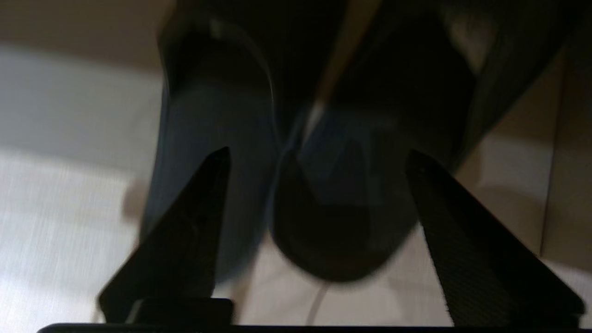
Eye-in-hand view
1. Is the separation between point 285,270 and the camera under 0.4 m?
Yes
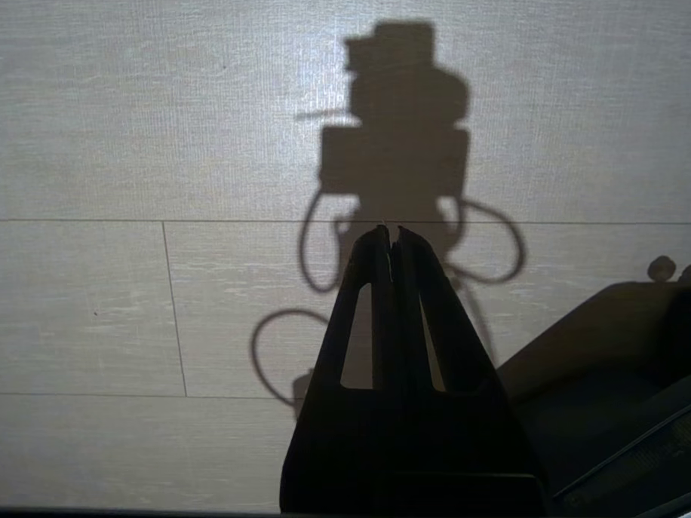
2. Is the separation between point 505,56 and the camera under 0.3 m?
No
